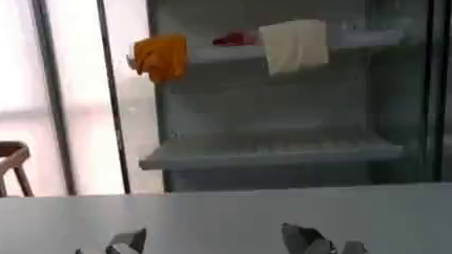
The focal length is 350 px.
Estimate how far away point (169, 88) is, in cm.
155.7
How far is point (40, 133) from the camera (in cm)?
203.1
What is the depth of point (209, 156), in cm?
123.5
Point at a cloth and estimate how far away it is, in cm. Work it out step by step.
Position in the image: (293, 39)
Opposite edges: (265, 51), (326, 40)
Size in the image = sqrt((326 - 265)^2 + (51 - 40)^2) = 62 px
Actual size: about 18.8 cm
Depth = focal length * actual size / size in the image = 350 * 18.8 / 62 = 106.1 cm
